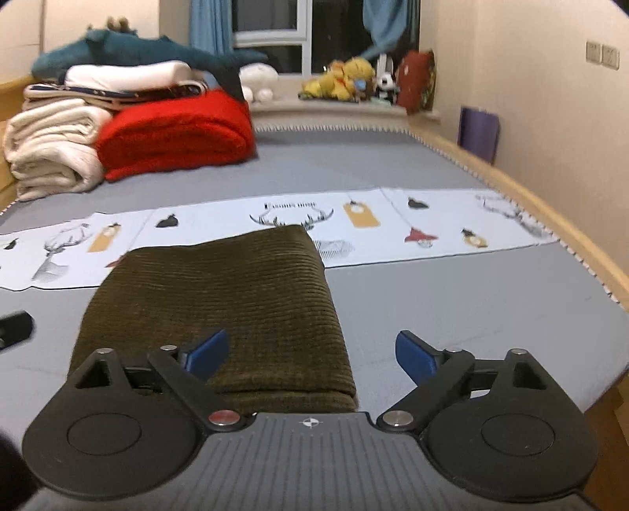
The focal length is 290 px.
(1) If I'm looking through this camera, how far away is the spot at pixel [366, 170], in millimetres? A rough figure will do.
Solution: 891
(2) How far is the bed at [451, 310] from where the picture was taken, in millimetres? A rough figure will do.
Solution: 409
(3) Estimate, in the real 3D scene, the distance from the spot at pixel [122, 102] to the bed at [451, 310]. Use millimetres. A rough figure will do.
Solution: 1210
